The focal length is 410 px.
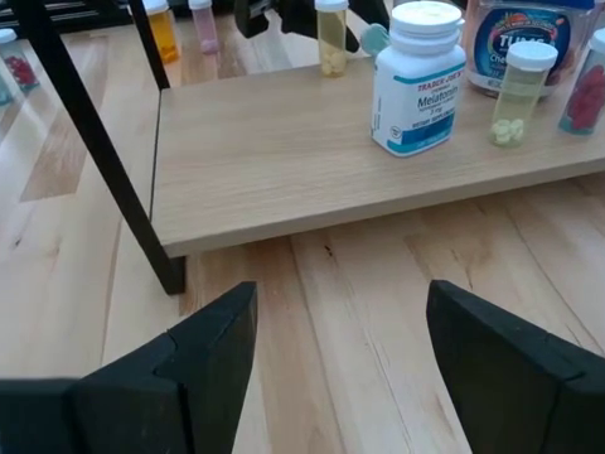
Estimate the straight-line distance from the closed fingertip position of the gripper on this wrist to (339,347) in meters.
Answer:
0.133

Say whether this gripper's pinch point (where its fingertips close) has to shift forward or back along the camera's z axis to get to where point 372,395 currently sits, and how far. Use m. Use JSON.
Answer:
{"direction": "forward", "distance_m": 0.103}

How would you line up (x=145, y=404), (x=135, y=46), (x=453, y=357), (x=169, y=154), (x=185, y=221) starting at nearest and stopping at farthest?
(x=145, y=404)
(x=453, y=357)
(x=185, y=221)
(x=169, y=154)
(x=135, y=46)

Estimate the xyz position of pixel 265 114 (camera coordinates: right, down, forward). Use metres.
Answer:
(-0.029, -0.089, 0.327)

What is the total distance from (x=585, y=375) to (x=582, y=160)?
0.255 meters

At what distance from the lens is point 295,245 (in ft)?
0.948

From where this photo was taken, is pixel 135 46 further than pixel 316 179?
Yes

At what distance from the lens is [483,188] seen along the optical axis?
0.844 feet

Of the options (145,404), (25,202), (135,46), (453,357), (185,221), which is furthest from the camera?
(135,46)

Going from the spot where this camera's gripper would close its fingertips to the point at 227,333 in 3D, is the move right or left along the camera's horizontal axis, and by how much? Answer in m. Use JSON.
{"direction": "left", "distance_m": 0.027}

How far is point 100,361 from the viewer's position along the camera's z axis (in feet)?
0.777

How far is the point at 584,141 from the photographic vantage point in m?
0.275

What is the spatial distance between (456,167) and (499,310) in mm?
197

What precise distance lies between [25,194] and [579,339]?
16.41 inches

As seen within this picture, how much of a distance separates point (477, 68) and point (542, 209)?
0.386 ft

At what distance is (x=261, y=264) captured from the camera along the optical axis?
10.98 inches

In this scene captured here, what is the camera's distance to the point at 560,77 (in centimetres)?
29.7

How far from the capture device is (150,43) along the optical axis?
346 millimetres

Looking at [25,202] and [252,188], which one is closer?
[252,188]

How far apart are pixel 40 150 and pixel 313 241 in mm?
291

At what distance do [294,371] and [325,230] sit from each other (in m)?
0.107

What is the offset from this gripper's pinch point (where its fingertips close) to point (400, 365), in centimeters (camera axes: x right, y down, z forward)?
(4.0, 5.6, 11.3)

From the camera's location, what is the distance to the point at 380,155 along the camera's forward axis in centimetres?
27.9

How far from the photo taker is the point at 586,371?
2.35 inches

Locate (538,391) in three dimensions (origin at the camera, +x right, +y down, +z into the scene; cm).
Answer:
(3.6, 2.5, 6.2)

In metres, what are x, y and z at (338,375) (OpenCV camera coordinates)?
(0.019, 0.079, 0.221)

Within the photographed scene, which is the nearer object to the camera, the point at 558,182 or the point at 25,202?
the point at 558,182
